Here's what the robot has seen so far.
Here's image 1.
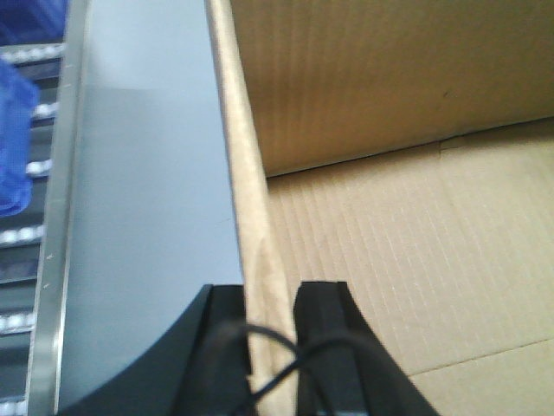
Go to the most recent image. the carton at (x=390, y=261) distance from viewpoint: 0.301 metres.
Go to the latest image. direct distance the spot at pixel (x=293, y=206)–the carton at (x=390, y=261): 0.079 metres.
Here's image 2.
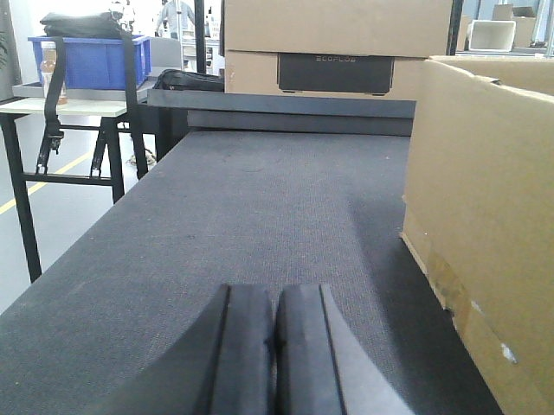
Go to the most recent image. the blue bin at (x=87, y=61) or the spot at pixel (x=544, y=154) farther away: The blue bin at (x=87, y=61).
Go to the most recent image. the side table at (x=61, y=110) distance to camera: 1.291 metres.
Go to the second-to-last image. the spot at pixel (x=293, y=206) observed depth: 0.321 metres.
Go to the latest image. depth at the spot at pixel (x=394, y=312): 0.368 metres.
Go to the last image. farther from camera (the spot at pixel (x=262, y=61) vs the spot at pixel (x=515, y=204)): The spot at pixel (x=262, y=61).
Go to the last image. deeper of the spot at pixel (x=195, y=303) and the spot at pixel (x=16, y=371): The spot at pixel (x=195, y=303).
